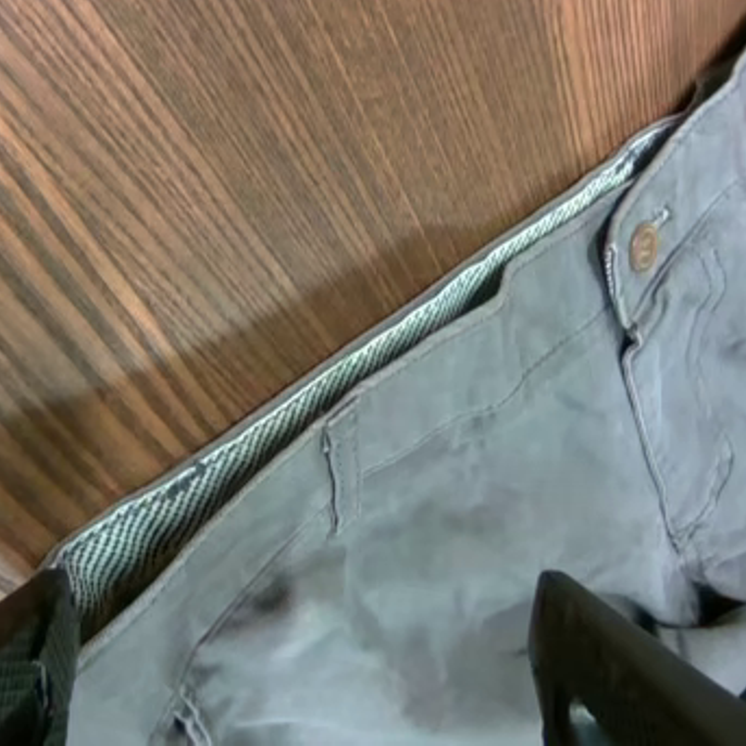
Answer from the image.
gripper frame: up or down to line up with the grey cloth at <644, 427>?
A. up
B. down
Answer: B.
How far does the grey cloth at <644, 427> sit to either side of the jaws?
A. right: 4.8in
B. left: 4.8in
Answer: A.
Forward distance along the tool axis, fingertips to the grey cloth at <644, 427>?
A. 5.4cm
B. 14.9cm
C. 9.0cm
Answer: B.
